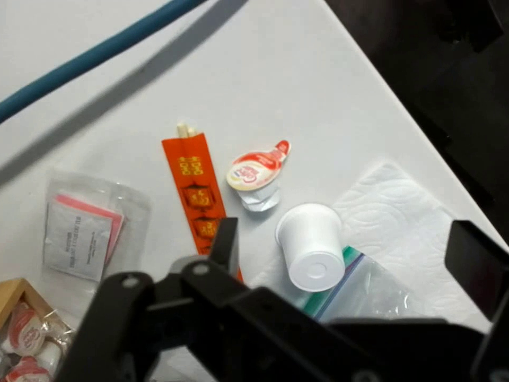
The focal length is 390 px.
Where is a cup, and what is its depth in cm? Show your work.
Pixel: (309, 224)
Opposite edges: (306, 204), (313, 291)
Span in pixels = √((313 - 306)² + (291 - 204)²) = 87 px
Actual span ≈ 6.1 cm
Distance from the camera = focal length · actual span / span in pixels = 390 · 6.1 / 87 = 27.3 cm
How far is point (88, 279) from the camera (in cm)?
30.3
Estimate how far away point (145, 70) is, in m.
0.224
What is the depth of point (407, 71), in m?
1.113
